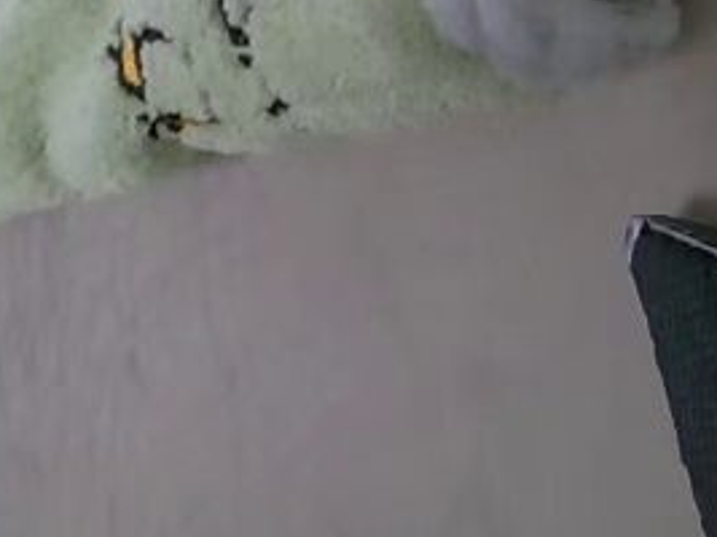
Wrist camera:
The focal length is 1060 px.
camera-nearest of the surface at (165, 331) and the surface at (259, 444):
the surface at (259, 444)
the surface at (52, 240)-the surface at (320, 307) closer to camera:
the surface at (320, 307)
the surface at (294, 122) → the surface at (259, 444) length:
0.052m
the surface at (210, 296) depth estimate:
0.172m
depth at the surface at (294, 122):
0.135m
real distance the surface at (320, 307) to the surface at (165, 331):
0.047m
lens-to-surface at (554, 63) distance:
0.101m
